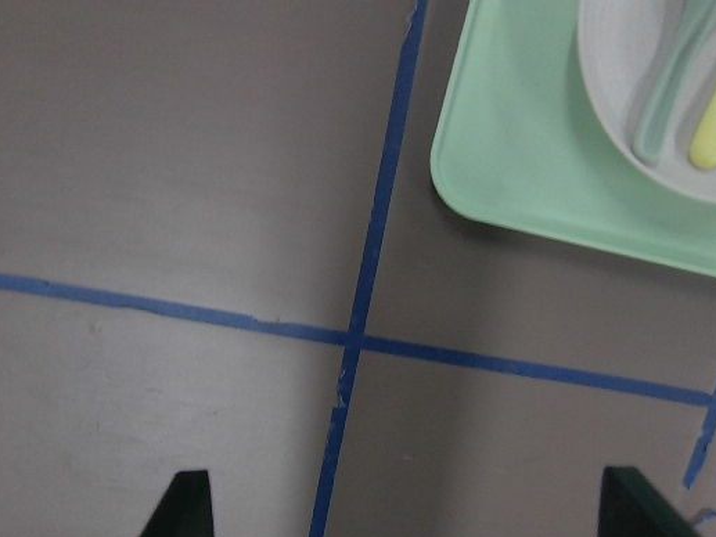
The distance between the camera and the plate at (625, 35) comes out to 344 mm.
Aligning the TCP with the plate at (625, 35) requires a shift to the right.
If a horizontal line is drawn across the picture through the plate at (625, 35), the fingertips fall below it.
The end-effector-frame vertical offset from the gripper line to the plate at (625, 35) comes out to 154 mm up.
